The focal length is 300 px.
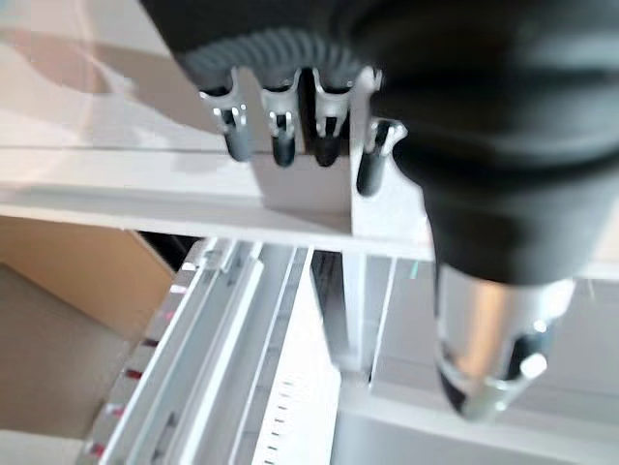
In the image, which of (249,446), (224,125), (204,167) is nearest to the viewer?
(224,125)

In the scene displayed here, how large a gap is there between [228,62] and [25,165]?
31.4 cm

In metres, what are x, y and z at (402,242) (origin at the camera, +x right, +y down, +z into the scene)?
(0.054, -0.005, 0.190)

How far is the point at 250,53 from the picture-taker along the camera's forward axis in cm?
7.3

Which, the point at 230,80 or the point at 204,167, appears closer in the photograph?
the point at 230,80

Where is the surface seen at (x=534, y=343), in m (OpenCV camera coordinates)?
(0.048, 0.021, 0.067)

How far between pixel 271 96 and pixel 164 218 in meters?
0.165

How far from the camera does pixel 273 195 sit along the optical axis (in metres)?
0.218

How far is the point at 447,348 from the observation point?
0.081 m

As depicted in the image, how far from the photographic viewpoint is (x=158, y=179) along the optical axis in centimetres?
24.0

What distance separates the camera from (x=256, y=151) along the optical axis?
192 millimetres

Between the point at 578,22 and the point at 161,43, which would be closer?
the point at 578,22

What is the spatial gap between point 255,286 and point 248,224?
5.89 inches

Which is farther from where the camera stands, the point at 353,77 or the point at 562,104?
the point at 353,77

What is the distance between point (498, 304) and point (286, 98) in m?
0.111

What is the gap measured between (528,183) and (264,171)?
0.175 m

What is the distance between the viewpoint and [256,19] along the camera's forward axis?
63 mm

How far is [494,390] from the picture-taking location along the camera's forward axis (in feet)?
0.256

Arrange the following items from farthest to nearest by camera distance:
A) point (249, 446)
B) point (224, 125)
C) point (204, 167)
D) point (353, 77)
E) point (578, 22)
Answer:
1. point (249, 446)
2. point (204, 167)
3. point (224, 125)
4. point (353, 77)
5. point (578, 22)

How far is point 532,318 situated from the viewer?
63 millimetres

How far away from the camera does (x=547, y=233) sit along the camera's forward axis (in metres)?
0.052

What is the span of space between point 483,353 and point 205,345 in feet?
0.989

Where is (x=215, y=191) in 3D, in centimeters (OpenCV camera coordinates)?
(-7.8, -4.5, 23.2)
